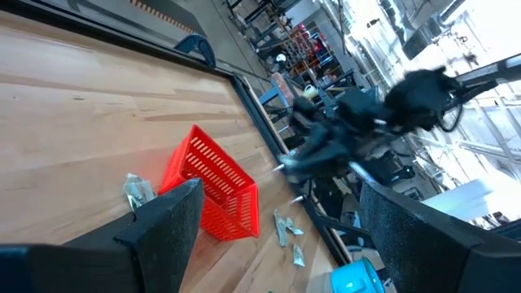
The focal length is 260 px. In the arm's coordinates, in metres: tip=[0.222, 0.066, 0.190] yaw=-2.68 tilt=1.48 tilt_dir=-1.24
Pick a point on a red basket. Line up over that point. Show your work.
Red basket: pixel (199, 159)
Spot straight below the gripper: below the picture
Offset right in the picture: about 0.050 m
Offset up in the picture: about 0.259 m
Picture right, in the arm's axes = (cos(yaw), sin(yaw)) = (cos(-2.68), sin(-2.68)) = (-0.895, -0.445)
Picture up, in the arm's axes = (-sin(yaw), cos(yaw)) = (0.445, -0.895)
Move = offset right * picture right + offset up * picture up = 0.050 * (-0.895, -0.445) + 0.259 * (0.445, -0.895) = (0.071, -0.254) m
Target = tip + move = (0.222, 0.066) + (0.071, -0.254) = (0.293, -0.188) m
Distance to move = sqrt(0.071^2 + (-0.254)^2) = 0.264 m
Lined up already (within 0.02 m)? 0.264 >= 0.02, so no
